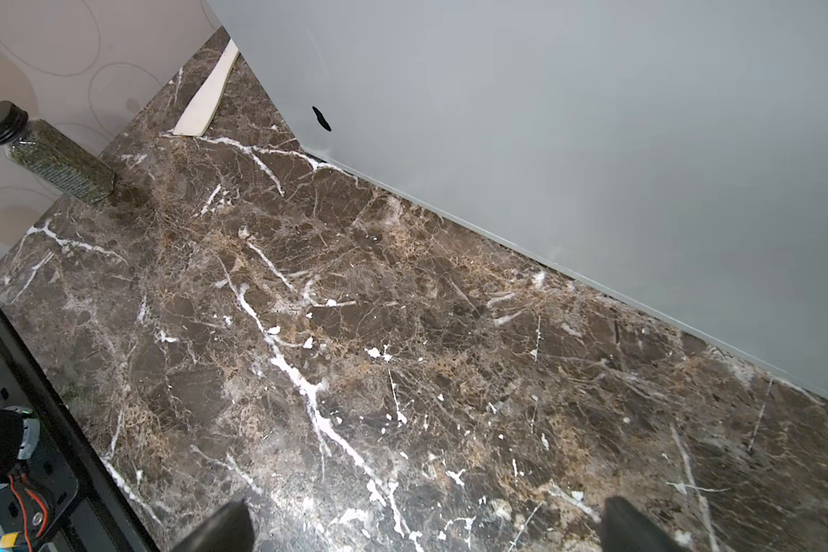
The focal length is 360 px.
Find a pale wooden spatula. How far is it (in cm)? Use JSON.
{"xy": [201, 110], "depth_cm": 46.9}
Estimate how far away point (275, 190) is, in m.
0.394
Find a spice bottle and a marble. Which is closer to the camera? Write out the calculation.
Spice bottle: pixel (35, 144), depth ~ 38.3 cm
Marble: pixel (290, 346), depth ~ 32.4 cm
Compare the depths: 32.4 < 38.3
Closer to the camera: marble
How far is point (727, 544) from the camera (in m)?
0.214
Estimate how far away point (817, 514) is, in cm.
21.0
